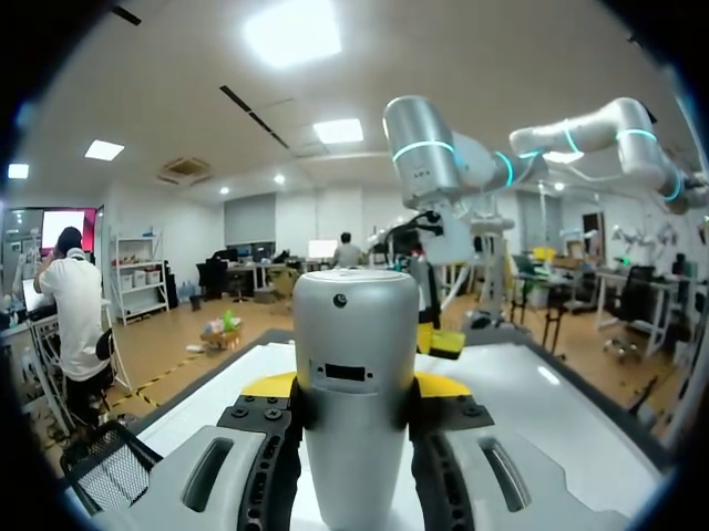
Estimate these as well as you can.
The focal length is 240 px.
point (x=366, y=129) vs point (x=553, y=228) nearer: point (x=366, y=129)
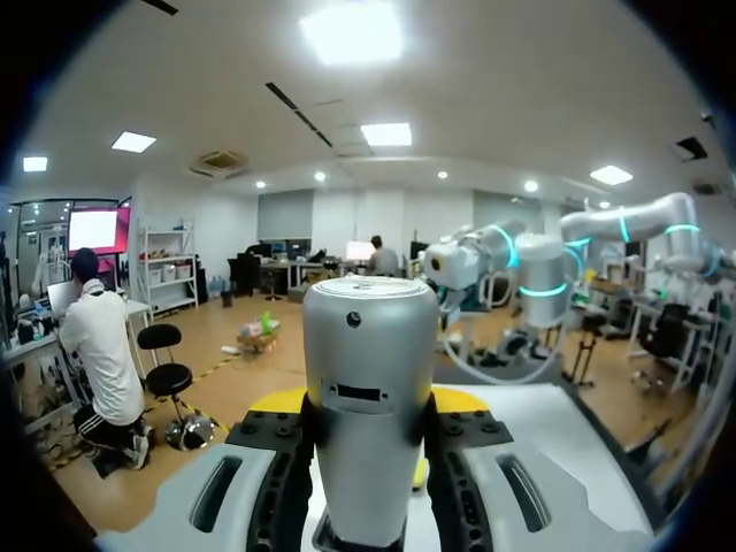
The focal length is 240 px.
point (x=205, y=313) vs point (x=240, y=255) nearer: point (x=205, y=313)
